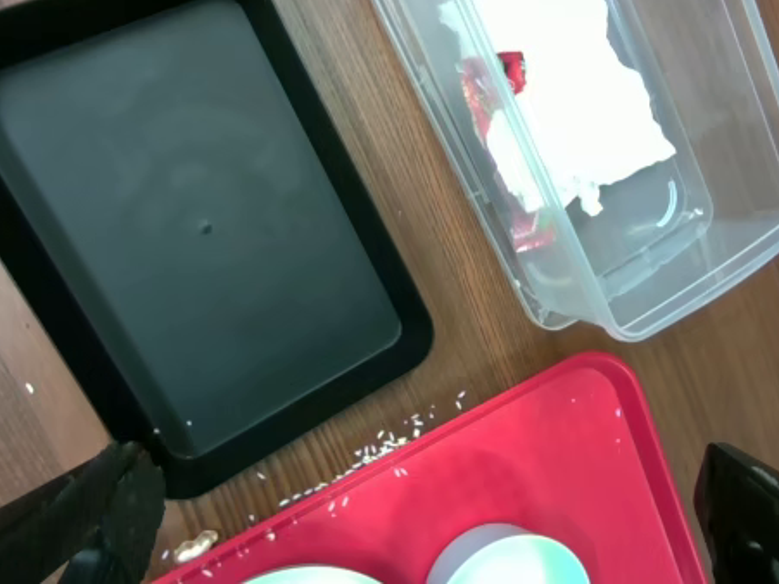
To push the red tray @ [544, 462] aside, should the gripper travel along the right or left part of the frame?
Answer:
right
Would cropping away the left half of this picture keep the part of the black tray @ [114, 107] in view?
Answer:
no
